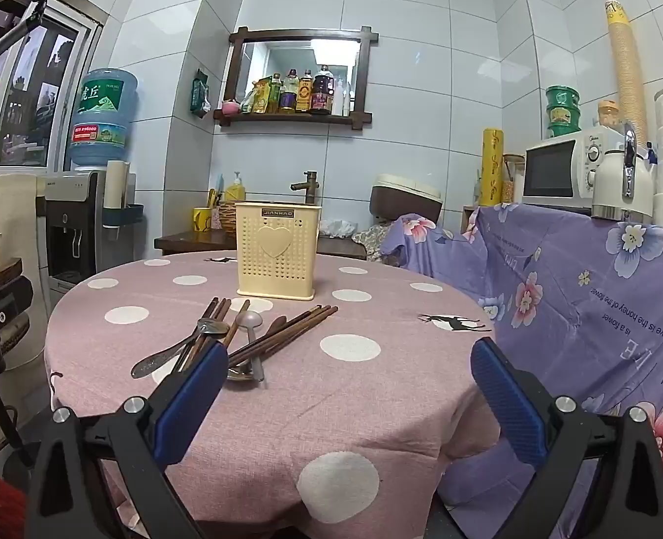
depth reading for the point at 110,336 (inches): 11.6
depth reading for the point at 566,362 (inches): 18.8
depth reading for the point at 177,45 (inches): 34.9
